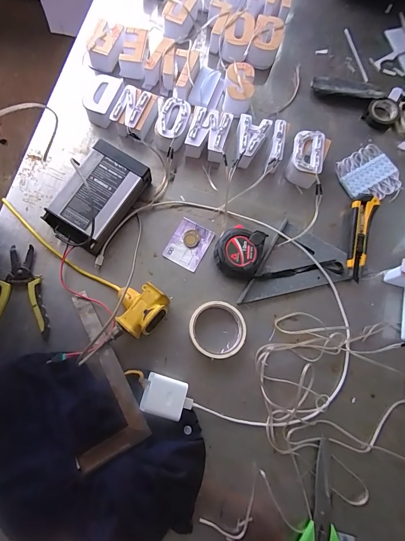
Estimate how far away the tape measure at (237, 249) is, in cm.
54.4
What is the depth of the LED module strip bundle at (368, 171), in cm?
58.9
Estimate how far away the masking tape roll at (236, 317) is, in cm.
51.7
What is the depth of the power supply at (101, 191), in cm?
56.5
